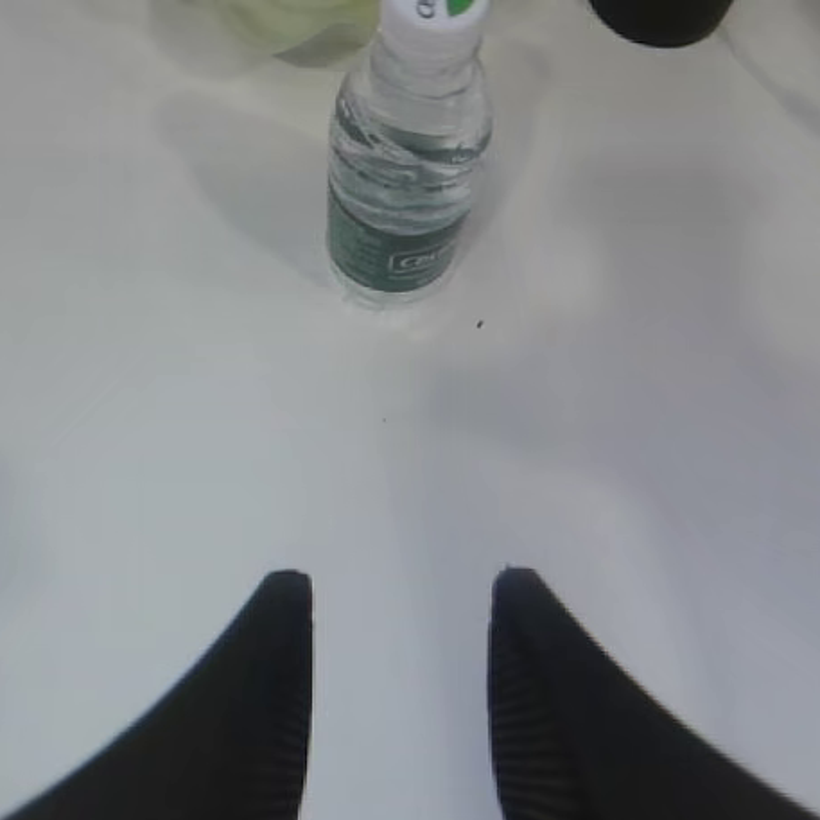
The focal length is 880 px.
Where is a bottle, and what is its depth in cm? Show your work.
Pixel: (411, 124)
Endpoints: (331, 149), (483, 153)
Size in the image = sqrt((483 - 331)^2 + (153 - 149)^2) = 152 px
Real size: about 5.5 cm
Distance from the camera = focal length * real size / size in the image = 880 * 5.5 / 152 = 31.8 cm
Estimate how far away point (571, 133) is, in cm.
45.4
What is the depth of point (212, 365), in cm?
40.4
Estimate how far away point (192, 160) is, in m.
0.43
